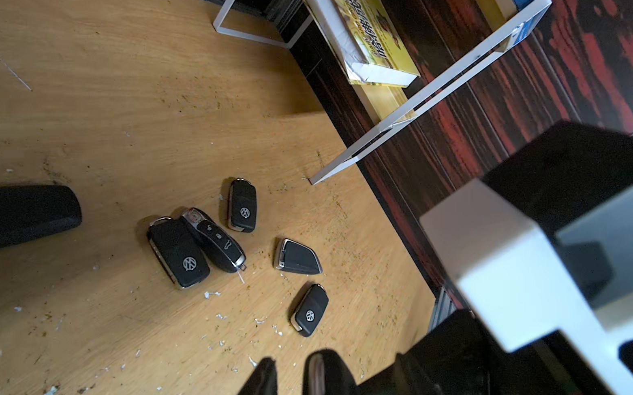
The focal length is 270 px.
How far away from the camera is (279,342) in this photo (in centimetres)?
31.1

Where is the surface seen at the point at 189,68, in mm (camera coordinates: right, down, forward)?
(-177, -168, 405)

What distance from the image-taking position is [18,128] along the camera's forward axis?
240 millimetres

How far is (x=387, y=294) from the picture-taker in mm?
507

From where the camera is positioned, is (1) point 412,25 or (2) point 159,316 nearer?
(2) point 159,316

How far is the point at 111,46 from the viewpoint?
1.096 ft

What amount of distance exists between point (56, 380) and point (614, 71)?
74.3 centimetres

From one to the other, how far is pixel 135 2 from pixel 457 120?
0.55 meters

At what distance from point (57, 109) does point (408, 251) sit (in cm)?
63.5

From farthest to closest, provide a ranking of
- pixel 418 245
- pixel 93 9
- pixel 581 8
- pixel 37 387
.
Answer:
1. pixel 418 245
2. pixel 581 8
3. pixel 93 9
4. pixel 37 387

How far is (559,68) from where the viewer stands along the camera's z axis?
44.5 centimetres

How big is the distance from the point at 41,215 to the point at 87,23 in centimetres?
23.0

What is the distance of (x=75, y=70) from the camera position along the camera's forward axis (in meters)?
0.29

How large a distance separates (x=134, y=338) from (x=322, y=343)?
0.705 feet

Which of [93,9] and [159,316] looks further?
[93,9]

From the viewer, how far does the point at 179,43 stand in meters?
0.41

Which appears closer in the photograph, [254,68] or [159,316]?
[159,316]

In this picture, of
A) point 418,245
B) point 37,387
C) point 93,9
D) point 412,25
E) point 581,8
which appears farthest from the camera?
point 418,245

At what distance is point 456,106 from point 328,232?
1.157 feet

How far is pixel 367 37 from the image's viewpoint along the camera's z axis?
1.227 feet

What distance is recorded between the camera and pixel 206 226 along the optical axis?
29.0 cm

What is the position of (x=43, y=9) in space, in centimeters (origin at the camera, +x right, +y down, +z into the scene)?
(-27.2, -17.5, 30.1)

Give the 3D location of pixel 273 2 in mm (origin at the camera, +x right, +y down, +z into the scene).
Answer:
(-90, -391, 618)
